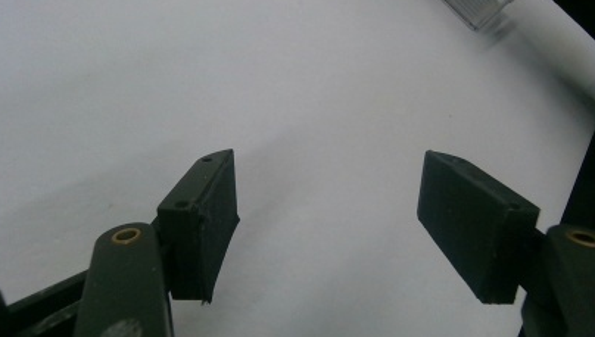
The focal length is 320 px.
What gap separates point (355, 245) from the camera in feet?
0.548

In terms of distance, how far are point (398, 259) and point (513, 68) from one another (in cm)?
26.1

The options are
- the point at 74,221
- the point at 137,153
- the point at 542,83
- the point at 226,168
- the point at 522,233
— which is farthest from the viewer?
the point at 542,83

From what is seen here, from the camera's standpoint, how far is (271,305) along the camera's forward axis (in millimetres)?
139

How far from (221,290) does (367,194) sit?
0.310 feet

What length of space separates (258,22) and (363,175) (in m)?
0.120

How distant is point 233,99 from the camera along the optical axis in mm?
176

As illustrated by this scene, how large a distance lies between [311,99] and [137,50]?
0.099 metres

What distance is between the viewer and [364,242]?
170 mm

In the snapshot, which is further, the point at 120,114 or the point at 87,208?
the point at 120,114

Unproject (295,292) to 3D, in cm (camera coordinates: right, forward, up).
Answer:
(-0.1, 14.5, -5.6)

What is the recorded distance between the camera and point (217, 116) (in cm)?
16.8

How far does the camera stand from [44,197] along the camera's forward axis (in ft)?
0.406

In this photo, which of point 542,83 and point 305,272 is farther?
point 542,83

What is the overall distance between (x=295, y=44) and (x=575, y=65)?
36.7 centimetres

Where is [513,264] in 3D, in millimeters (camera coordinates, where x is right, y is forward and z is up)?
(48, 71, -21)

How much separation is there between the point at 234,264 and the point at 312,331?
46 millimetres

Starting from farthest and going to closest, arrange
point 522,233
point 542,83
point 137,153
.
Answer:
point 542,83, point 137,153, point 522,233

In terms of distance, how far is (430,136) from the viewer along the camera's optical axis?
226mm

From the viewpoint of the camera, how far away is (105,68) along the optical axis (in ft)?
0.510

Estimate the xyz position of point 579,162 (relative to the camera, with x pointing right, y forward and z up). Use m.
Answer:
(0.257, 0.290, 0.005)

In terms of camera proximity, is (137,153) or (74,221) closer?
(74,221)

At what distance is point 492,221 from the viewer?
7.2 cm
